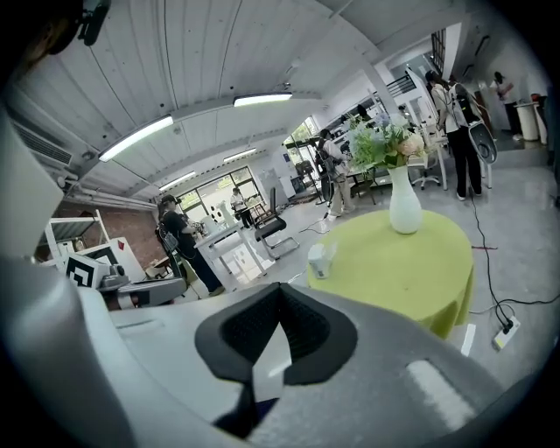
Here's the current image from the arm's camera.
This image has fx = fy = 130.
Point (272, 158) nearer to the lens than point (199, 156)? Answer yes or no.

no

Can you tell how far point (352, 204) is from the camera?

approx. 2.20 metres

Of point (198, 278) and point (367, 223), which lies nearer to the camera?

point (367, 223)

